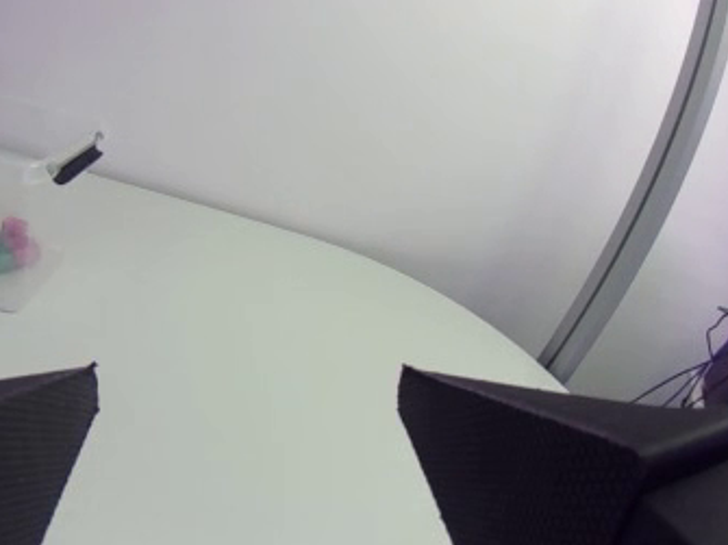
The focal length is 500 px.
(1) From where this photo was taken, how far away is the surface at (x=240, y=90) (cm)?
Solution: Around 73.1 cm
(2) What distance separates the surface at (x=161, y=415) from the camera (cm)?
Solution: Around 39.7 cm
(3) Quick one: depth of the surface at (x=413, y=420) (cm)?
Solution: Around 10.3 cm
(4) Identify the one closer to the camera: the surface at (x=405, y=285) or the surface at (x=222, y=491).
Solution: The surface at (x=222, y=491)
